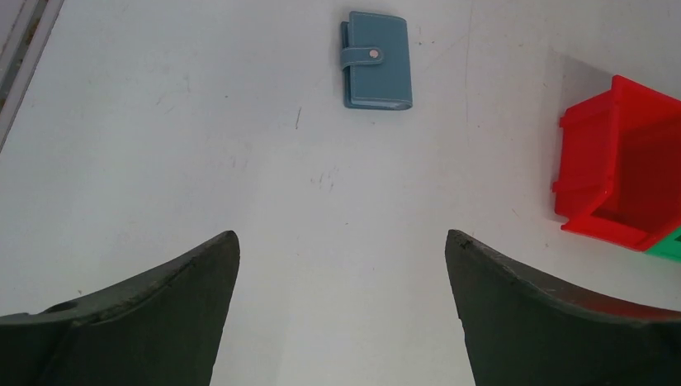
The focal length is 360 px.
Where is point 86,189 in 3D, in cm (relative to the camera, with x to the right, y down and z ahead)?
(-23.3, -0.3, 32.6)

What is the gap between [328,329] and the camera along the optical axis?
358 millimetres

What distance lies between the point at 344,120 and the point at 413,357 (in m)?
0.27

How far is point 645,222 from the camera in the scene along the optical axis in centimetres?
43.5

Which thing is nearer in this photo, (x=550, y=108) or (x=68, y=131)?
(x=68, y=131)

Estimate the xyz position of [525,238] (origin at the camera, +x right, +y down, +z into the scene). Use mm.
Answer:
(226, 56, 429)

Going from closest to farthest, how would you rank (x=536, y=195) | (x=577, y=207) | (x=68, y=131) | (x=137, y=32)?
1. (x=68, y=131)
2. (x=137, y=32)
3. (x=577, y=207)
4. (x=536, y=195)

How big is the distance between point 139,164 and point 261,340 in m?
0.20

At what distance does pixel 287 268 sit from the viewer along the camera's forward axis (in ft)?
1.17

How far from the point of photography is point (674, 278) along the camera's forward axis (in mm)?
476

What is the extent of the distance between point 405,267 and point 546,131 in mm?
267

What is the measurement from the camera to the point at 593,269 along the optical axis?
0.45m

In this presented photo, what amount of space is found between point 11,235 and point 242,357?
0.23 metres

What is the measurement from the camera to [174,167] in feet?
1.14

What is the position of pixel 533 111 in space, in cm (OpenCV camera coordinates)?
(25.4, -10.6, 46.2)

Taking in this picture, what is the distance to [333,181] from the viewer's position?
383mm

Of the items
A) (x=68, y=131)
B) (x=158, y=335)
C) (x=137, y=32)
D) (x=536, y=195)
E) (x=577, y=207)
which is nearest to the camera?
(x=158, y=335)

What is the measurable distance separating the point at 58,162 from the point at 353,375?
0.35 metres

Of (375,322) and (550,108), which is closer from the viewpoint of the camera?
(375,322)

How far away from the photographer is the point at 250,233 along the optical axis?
1.161 feet

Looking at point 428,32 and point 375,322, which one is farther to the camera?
point 428,32

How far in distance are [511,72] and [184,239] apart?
443 mm

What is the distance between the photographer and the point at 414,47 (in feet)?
1.42
